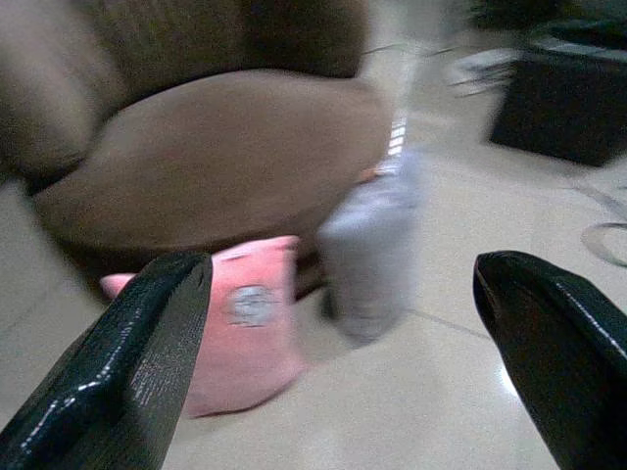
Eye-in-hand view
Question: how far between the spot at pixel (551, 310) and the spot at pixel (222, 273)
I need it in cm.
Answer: A string stretched from the spot at pixel (551, 310) to the spot at pixel (222, 273) would measure 55 centimeters.

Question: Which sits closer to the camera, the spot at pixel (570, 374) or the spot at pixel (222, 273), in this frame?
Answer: Comparing the spot at pixel (570, 374) and the spot at pixel (222, 273), the smaller distance from the camera belongs to the spot at pixel (570, 374).

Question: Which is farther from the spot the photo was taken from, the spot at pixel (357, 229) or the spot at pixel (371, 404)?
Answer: Seen from the camera, of the spot at pixel (357, 229) and the spot at pixel (371, 404) the further one is the spot at pixel (371, 404).

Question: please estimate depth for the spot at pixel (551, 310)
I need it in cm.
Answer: In this image, the depth of the spot at pixel (551, 310) is roughly 7 centimeters.

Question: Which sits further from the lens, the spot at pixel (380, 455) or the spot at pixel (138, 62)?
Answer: Between the spot at pixel (138, 62) and the spot at pixel (380, 455), the object deeper in the scene is the spot at pixel (138, 62).

